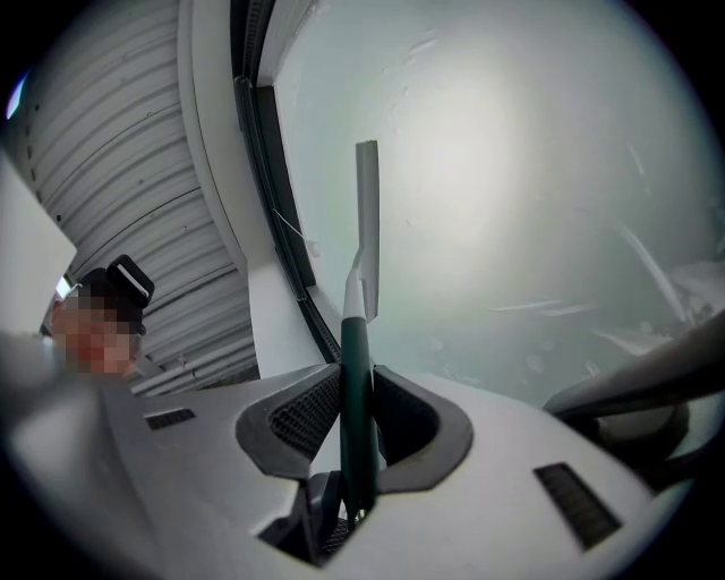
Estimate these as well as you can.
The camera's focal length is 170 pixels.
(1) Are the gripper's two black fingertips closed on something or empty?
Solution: Closed on something
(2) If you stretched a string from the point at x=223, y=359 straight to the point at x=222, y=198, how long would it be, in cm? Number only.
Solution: 151.3
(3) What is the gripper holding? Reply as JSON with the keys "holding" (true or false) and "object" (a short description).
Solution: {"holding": true, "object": "tool with a dark green handle and a flat grey blade"}
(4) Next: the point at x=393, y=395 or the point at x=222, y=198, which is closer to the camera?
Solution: point at x=393, y=395
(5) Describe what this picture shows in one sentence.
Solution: A wrist-camera view shows a gripper with black fingertips holding a bladed tool in front of a pale, shiny surface, with a person in a black cap and ribbed metal panels to the left.
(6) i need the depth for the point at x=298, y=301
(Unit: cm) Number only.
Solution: 76.8
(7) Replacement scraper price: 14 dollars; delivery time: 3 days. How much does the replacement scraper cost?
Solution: 14 dollars
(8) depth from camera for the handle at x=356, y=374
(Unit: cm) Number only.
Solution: 9.9
